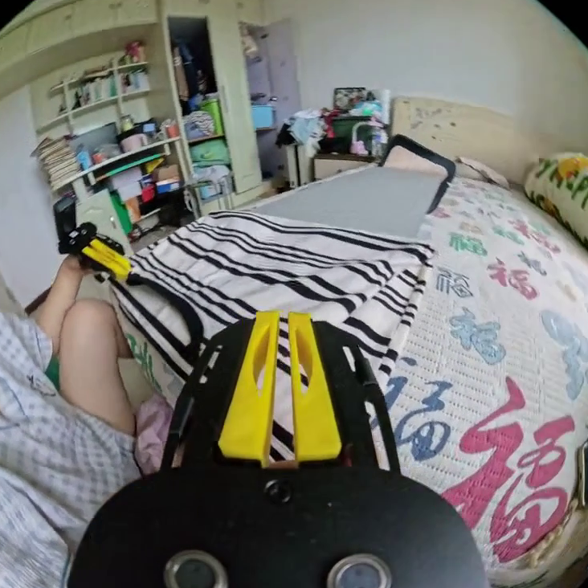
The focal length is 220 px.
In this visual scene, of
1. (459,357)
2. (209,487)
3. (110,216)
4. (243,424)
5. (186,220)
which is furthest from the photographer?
(186,220)

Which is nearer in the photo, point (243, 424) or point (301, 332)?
point (243, 424)

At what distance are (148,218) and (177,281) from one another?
2458 millimetres

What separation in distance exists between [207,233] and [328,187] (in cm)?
56.2

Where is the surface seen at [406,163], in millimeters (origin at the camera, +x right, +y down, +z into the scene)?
(764, -902, 1313)

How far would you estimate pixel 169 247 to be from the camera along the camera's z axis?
438mm

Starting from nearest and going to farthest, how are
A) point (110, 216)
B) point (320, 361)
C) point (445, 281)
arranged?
point (320, 361), point (445, 281), point (110, 216)

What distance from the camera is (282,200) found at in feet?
2.365

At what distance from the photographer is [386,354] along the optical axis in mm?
228

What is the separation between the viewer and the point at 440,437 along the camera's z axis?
0.515ft

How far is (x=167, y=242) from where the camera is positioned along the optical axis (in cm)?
45.2

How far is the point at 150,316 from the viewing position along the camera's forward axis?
11.71 inches

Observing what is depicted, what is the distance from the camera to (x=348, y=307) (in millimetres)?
278

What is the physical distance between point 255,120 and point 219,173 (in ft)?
4.986

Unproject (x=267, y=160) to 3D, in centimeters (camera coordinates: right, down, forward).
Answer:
(-33.5, -182.6, 279.6)

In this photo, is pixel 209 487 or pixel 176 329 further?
pixel 176 329

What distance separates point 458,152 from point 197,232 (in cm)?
212.0

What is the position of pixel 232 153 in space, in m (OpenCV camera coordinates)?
(-0.637, -1.520, 2.141)

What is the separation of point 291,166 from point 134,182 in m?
1.589

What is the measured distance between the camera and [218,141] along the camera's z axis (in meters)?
2.039

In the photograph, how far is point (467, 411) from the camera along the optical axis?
0.170 metres

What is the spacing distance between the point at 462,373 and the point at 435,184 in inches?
43.97

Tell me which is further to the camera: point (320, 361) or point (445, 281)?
point (445, 281)
